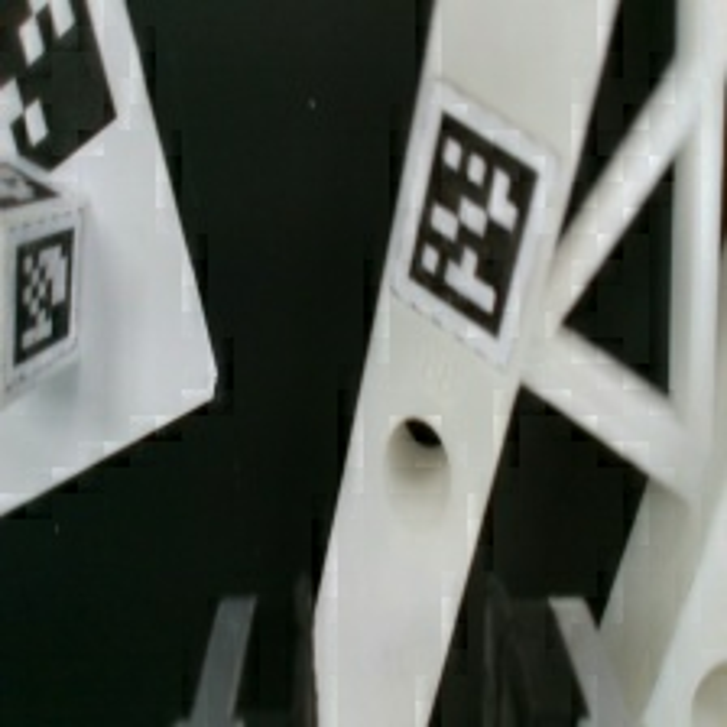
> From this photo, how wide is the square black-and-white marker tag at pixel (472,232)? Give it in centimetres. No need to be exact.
Best guess: 3 centimetres.
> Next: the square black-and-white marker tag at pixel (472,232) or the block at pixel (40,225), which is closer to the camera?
The nearer one is the square black-and-white marker tag.
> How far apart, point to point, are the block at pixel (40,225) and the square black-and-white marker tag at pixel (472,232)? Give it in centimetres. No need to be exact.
It comes to 12 centimetres.
